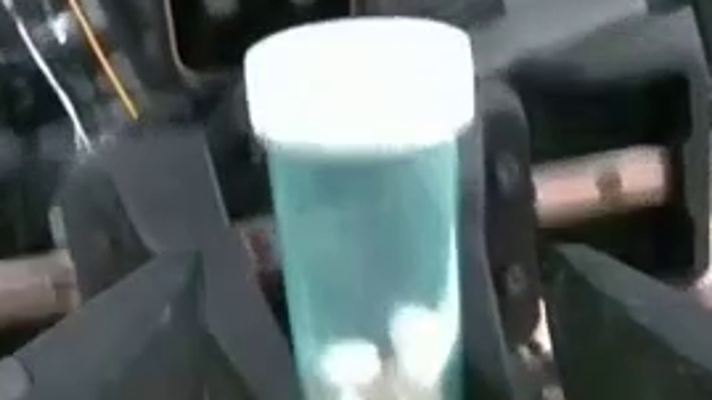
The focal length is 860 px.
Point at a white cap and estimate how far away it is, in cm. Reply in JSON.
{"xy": [361, 83], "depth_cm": 9.6}
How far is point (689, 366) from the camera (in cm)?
7.3
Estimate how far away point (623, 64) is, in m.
0.19
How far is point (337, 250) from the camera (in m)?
0.10
